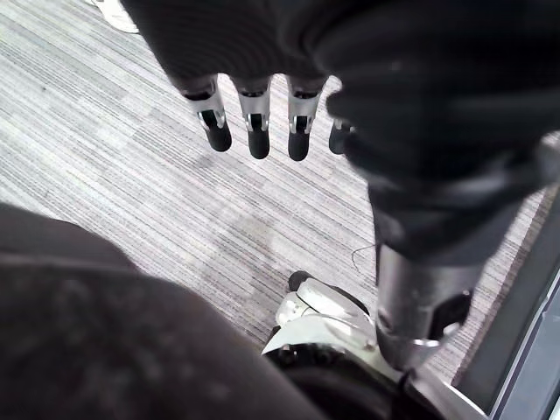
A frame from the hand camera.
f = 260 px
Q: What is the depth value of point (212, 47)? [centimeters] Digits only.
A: 7.7
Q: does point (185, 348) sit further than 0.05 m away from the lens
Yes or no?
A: Yes
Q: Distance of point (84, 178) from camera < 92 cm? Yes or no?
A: Yes
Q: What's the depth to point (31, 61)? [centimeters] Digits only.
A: 65.4
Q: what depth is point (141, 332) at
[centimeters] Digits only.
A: 6.2
